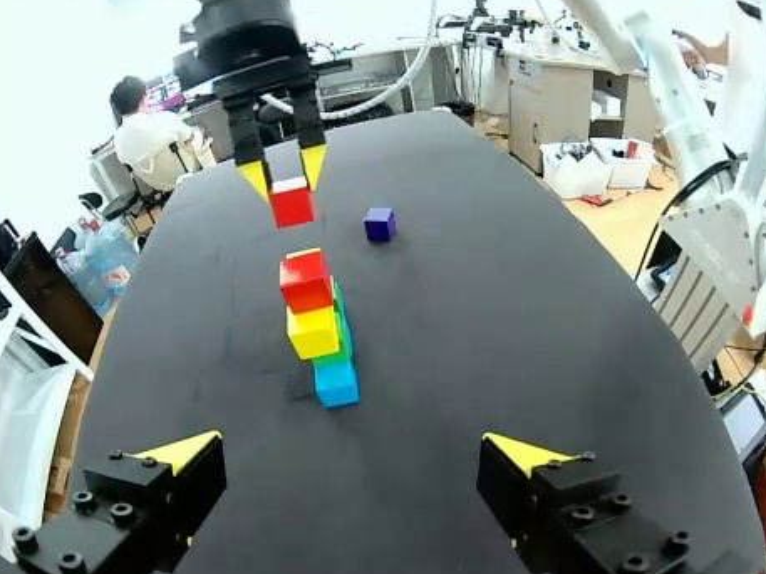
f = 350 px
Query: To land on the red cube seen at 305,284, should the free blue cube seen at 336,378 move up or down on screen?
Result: up
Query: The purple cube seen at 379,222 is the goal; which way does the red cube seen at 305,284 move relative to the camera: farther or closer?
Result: farther
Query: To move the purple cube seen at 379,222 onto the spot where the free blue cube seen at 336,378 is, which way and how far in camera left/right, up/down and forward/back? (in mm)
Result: 47 millimeters to the left, then 160 millimeters down, then 136 millimeters back
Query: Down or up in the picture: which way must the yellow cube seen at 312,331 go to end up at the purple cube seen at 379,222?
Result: up
